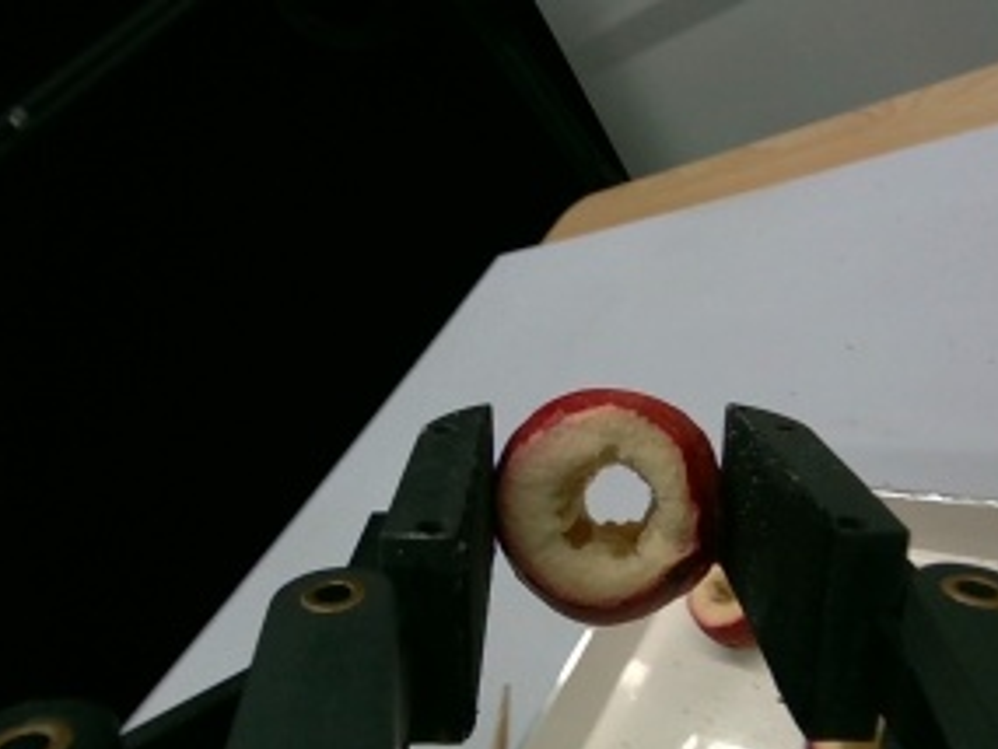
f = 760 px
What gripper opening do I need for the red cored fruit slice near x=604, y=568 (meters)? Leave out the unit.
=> 0.023
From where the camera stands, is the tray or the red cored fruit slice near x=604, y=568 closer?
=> red cored fruit slice
